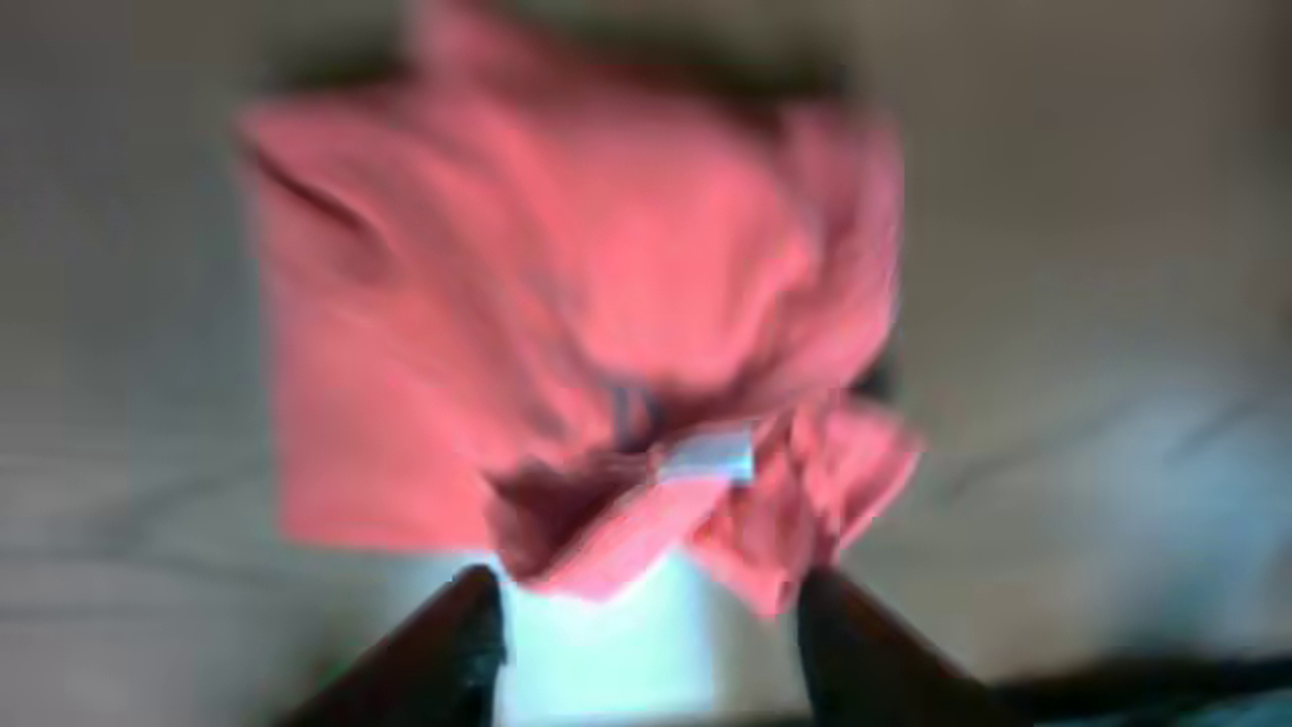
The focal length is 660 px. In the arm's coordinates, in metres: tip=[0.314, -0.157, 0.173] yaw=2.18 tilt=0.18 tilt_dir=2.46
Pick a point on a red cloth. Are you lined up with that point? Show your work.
Red cloth: at (580, 259)
Going straight down, the gripper lands at: (577, 298)
Offset right in the image: about 0.002 m
Offset up in the image: about 0.013 m
Image right, in the arm's axes = (cos(yaw), sin(yaw)) = (cos(2.18), sin(2.18)) = (-0.572, 0.820)
Image up, in the arm's axes = (-sin(yaw), cos(yaw)) = (-0.820, -0.572)
Move = offset right * image right + offset up * image up = 0.002 * (-0.572, 0.820) + 0.013 * (-0.820, -0.572) = (-0.012, -0.006) m
Target = tip + move = (0.314, -0.157) + (-0.012, -0.006) = (0.302, -0.163) m
Distance to move = sqrt((-0.012)^2 + (-0.006)^2) = 0.013 m
Lined up (within 0.02 m)? 0.013 < 0.02, so yes
